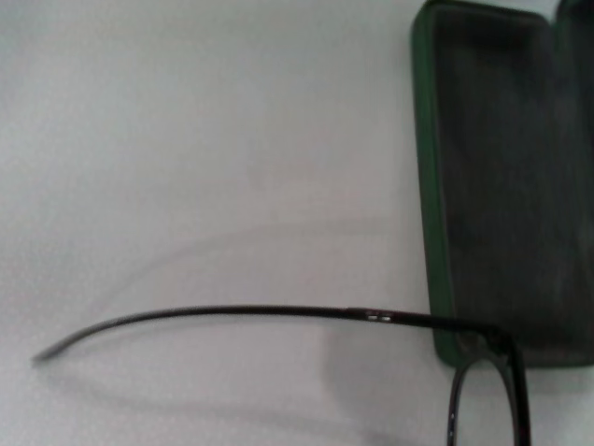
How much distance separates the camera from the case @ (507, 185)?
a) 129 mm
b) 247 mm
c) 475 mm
b

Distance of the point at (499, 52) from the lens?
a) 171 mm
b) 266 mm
b

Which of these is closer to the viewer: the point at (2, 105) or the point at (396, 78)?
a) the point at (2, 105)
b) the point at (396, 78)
a

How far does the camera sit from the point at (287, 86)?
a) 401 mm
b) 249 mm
b

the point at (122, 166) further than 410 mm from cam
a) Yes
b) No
b

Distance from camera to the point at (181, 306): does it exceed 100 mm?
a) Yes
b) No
a

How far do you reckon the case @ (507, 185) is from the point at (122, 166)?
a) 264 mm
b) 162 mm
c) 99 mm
b

